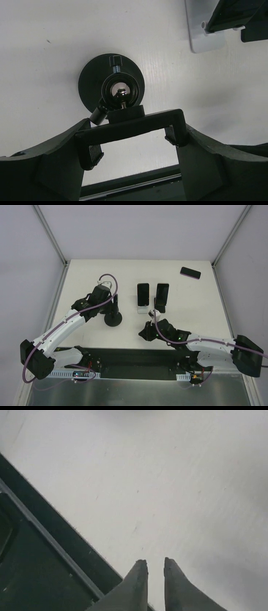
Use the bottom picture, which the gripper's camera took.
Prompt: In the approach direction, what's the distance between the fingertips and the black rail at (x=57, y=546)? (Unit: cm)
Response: Roughly 10.4 cm.

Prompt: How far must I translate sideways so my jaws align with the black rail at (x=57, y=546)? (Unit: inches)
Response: That's 4.3 in to the left.

